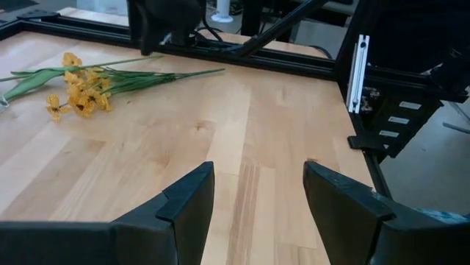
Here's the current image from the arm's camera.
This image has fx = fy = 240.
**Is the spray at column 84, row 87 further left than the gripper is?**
Yes

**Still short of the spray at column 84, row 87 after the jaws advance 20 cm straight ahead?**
Yes

